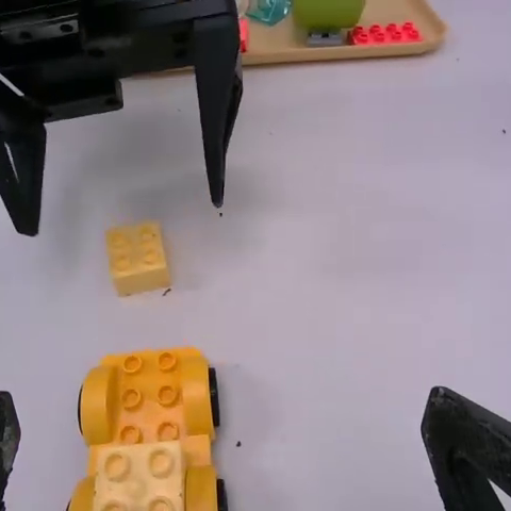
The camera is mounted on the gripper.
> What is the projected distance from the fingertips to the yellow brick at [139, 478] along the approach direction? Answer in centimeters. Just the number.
3.0
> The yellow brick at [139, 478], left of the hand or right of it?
left
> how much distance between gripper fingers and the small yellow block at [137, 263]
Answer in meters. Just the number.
0.149
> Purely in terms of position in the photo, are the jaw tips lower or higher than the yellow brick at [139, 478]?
higher
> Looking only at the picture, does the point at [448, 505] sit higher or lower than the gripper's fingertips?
lower
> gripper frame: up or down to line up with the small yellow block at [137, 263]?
down
